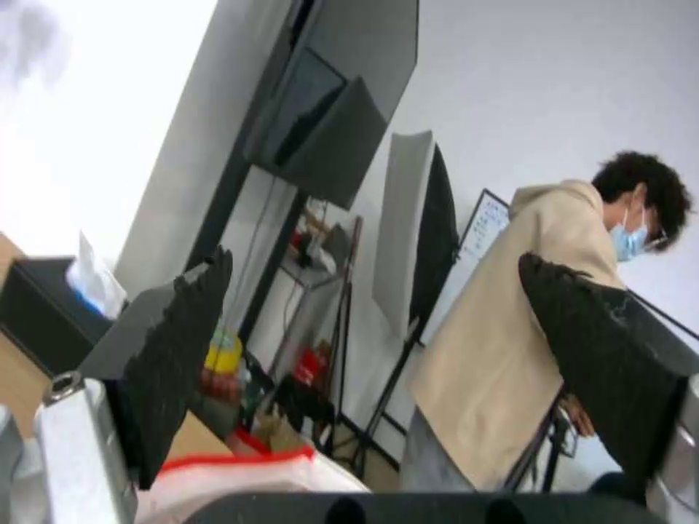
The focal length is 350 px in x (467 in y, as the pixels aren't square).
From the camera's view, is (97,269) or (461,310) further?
(461,310)

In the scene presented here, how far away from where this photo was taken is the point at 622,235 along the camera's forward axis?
1.03 m

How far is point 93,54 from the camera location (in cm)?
73.7

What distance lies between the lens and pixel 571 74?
241.3 cm

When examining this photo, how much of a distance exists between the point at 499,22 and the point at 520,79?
349 mm

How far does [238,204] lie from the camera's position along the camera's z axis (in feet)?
3.15

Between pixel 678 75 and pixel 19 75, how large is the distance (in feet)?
10.90

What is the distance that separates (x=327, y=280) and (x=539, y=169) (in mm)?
1602

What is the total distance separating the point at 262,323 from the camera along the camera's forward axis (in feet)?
5.63

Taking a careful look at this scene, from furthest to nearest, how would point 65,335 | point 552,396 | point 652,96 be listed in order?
1. point 652,96
2. point 552,396
3. point 65,335

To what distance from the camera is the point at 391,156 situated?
1831 mm

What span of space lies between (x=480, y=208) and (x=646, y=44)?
1413 mm

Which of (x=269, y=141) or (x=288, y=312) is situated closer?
(x=269, y=141)

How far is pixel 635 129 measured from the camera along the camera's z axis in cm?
233.8

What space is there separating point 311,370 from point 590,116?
7.679ft

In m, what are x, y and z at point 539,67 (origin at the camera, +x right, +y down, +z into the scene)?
(1.328, -1.039, 2.453)

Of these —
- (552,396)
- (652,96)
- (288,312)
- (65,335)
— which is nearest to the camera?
(65,335)

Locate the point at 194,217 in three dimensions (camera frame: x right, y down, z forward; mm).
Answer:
(-402, -88, 900)

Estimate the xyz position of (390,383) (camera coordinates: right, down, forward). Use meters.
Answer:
(0.222, 0.506, 1.983)

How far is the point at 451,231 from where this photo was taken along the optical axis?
170.2 cm

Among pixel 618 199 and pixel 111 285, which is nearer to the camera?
pixel 111 285

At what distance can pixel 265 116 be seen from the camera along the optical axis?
616mm

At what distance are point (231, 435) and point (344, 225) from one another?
187.2 cm
